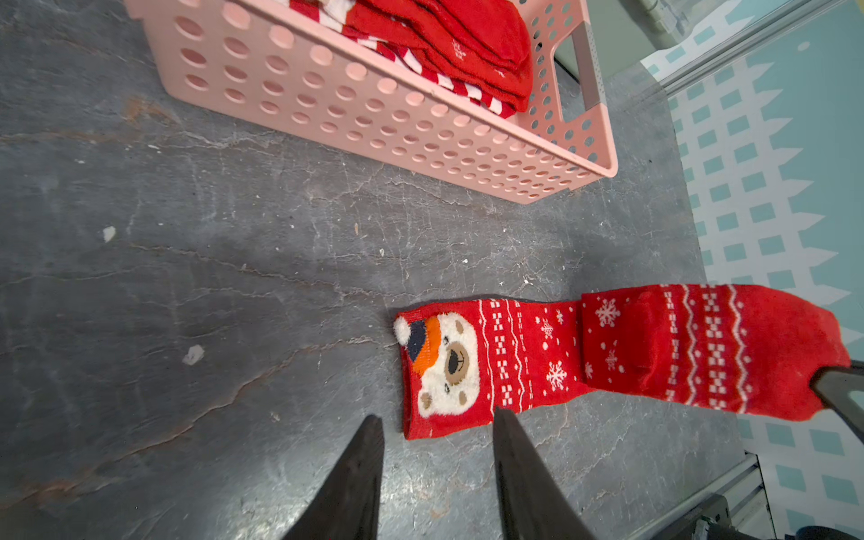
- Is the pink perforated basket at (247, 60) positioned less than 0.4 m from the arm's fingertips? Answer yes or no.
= Yes.
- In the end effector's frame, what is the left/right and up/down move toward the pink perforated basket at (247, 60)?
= 0.080 m to the left, 0.101 m up.
